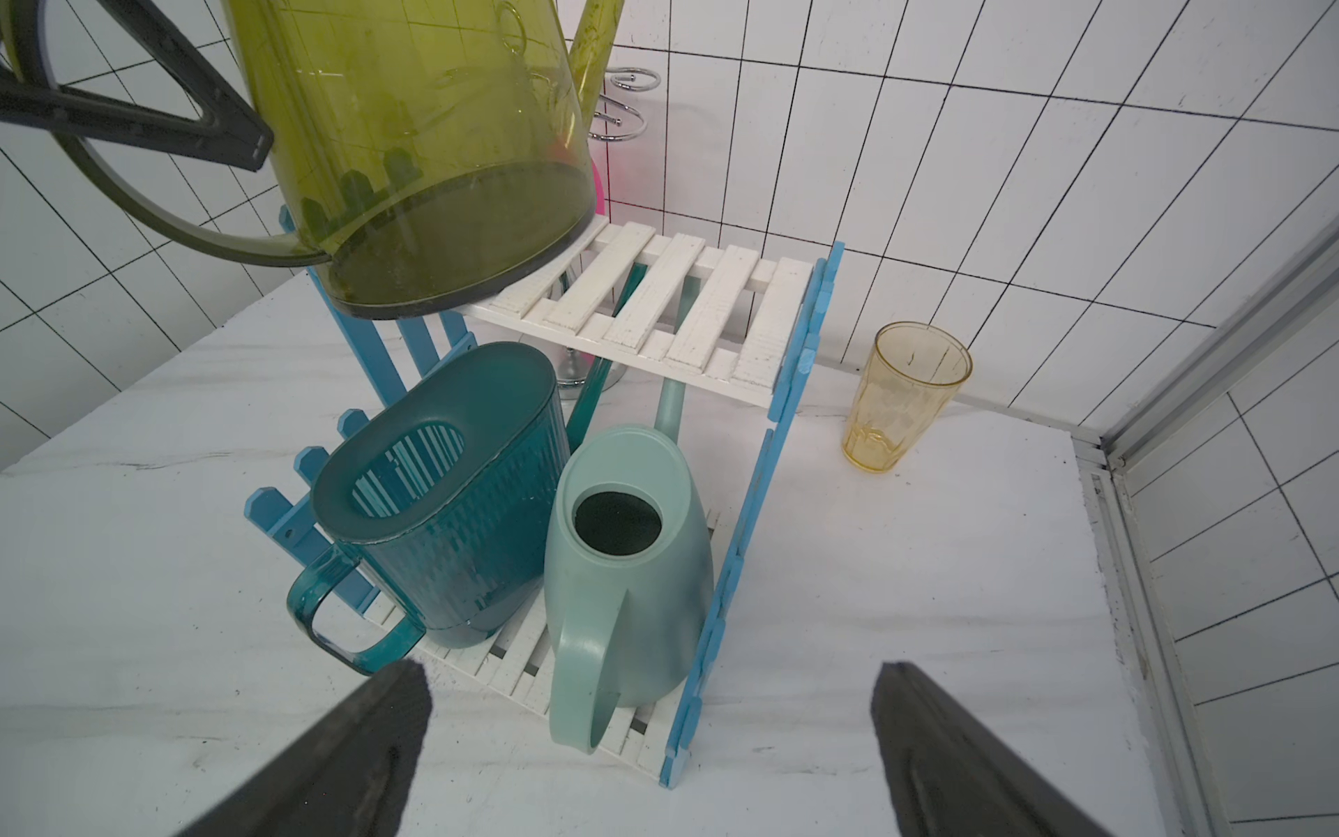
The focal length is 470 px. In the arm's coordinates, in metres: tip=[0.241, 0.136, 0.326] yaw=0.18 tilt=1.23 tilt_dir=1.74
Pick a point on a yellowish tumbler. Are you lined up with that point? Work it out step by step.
Yellowish tumbler: pixel (918, 393)
Going straight down, the gripper lands: below the picture
Error right in the picture ≈ 0.236 m
Error up in the picture ≈ 0.279 m
Picture right, in the arm's axes = (cos(yaw), sin(yaw)) = (cos(0.18), sin(0.18)) = (0.984, 0.179)
Picture up, in the arm's axes = (-sin(yaw), cos(yaw)) = (-0.179, 0.984)
Move = error right * picture right + error up * picture up = 0.236 * (0.984, 0.179) + 0.279 * (-0.179, 0.984) = (0.182, 0.317) m
Target = tip + move = (0.241, 0.136) + (0.182, 0.317) = (0.423, 0.453) m
Length of the move = sqrt(0.182^2 + 0.317^2) = 0.366 m
Lined up (within 0.02 m)? 0.366 >= 0.02, so no
